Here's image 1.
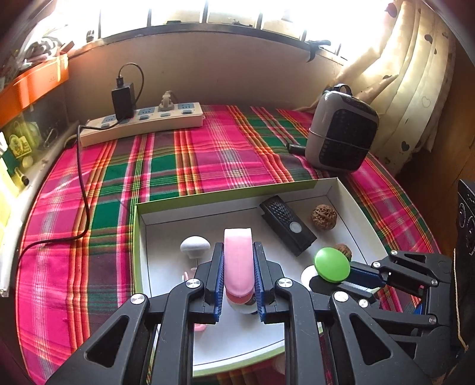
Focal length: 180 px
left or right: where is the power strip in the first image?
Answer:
left
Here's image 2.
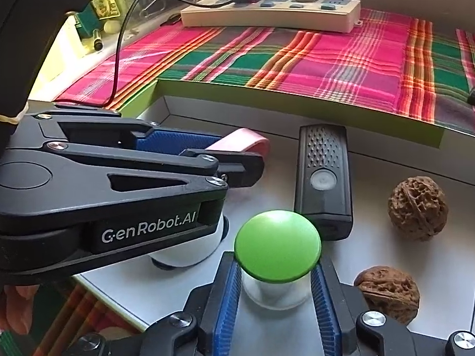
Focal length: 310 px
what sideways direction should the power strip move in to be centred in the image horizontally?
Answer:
left
